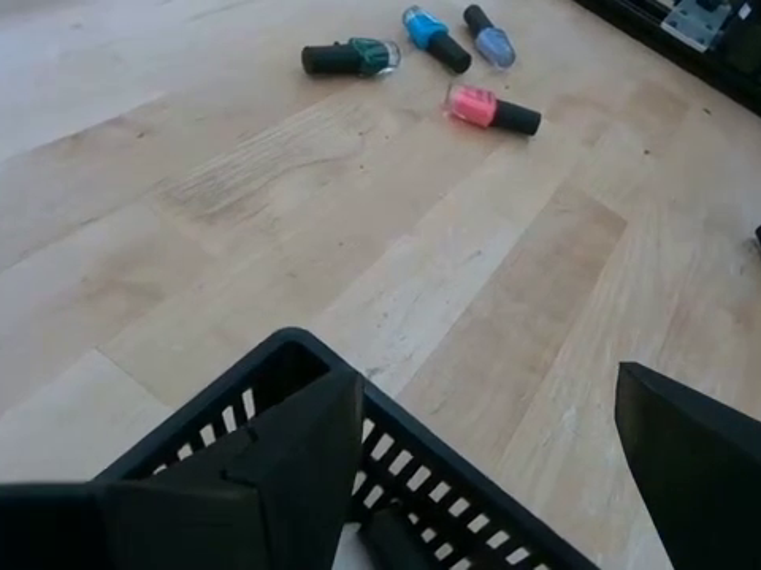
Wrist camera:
Q1. To separate the dark cap at (328, 60) from the round black cap at (444, 48) by inserting the gripper between them, on which side of the dark cap at (328, 60) does it enter in the image, left or right?
A1. right

Q2. If the gripper shifted slightly left, as seen from its camera, would its distance to the dark cap at (328, 60) become smaller or larger?
A2. smaller

